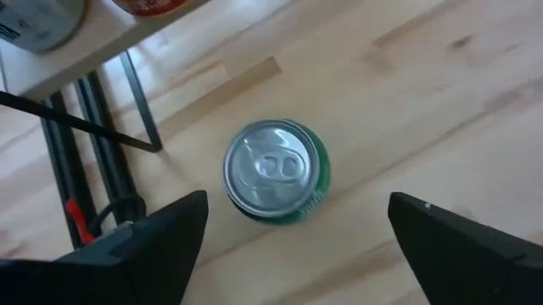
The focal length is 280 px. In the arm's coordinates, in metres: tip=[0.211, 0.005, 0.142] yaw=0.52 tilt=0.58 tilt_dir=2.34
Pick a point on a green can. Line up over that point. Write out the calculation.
Green can: at (276, 170)
Going straight down, the gripper lands at: (304, 205)
Offset right in the image ≈ -0.015 m
Offset up in the image ≈ 0.019 m
Image right, in the arm's axes = (cos(yaw), sin(yaw)) = (cos(0.52), sin(0.52)) = (0.868, 0.497)
Image up, in the arm's axes = (-sin(yaw), cos(yaw)) = (-0.497, 0.868)
Move = offset right × image right + offset up × image up = -0.015 × (0.868, 0.497) + 0.019 × (-0.497, 0.868) = (-0.022, 0.009) m
Target = tip + move = (0.211, 0.005) + (-0.022, 0.009) = (0.189, 0.014) m
Length of the move = √((-0.022)² + 0.009²) = 0.024 m
Already lined up (within 0.02 m)? 0.024 ≥ 0.02, so no
